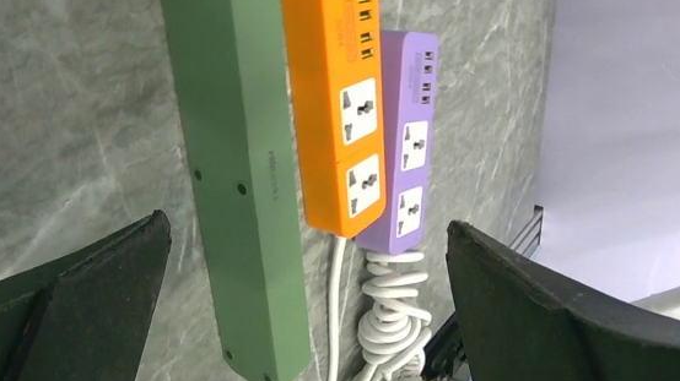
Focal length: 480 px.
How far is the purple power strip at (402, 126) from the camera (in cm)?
33.1
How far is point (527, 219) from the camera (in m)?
0.74
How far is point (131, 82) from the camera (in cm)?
20.7
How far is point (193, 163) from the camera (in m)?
0.23
